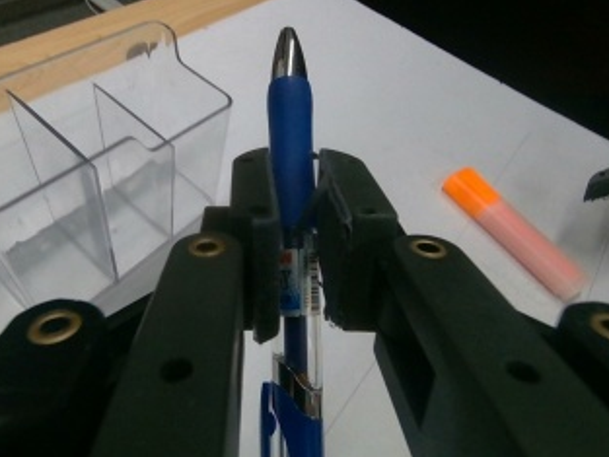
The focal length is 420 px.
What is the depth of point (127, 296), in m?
0.238
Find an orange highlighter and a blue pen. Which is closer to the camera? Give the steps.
Orange highlighter: pixel (465, 187), depth ≈ 31.6 cm
Blue pen: pixel (290, 395), depth ≈ 8.8 cm
Comparison: 8.8 < 31.6
Closer: blue pen
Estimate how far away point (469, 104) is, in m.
0.412
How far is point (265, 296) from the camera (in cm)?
8.3
